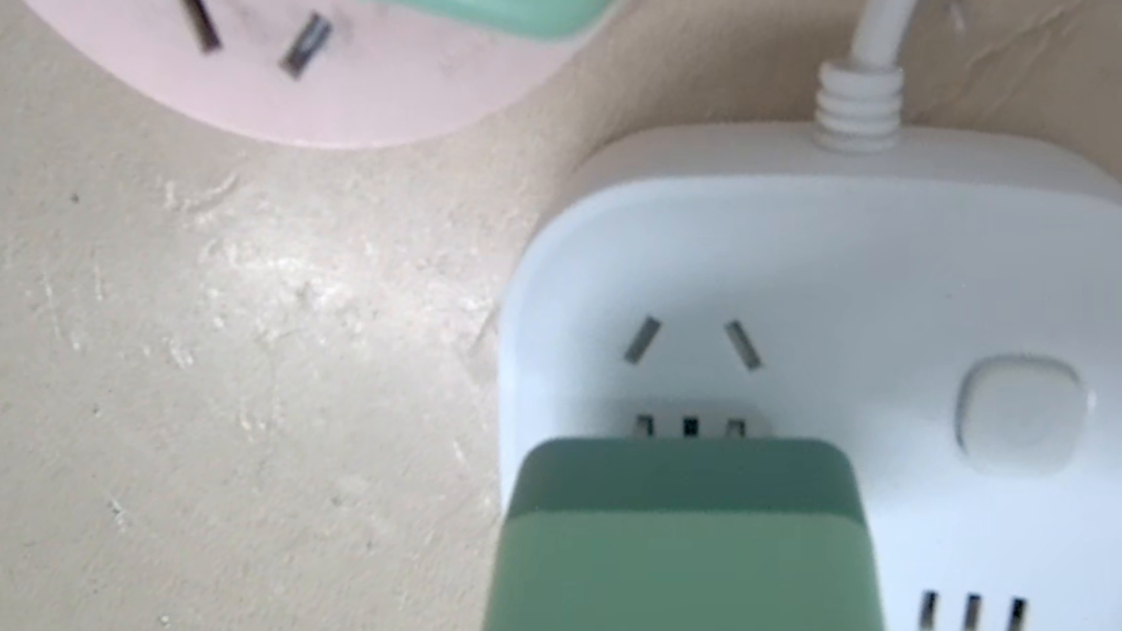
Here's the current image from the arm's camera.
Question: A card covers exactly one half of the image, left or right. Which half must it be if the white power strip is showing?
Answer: Left

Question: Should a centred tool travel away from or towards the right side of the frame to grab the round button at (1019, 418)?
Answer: Towards

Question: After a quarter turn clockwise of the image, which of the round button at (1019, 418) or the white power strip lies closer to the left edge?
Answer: The round button

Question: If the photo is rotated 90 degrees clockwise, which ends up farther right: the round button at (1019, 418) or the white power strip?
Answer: The white power strip

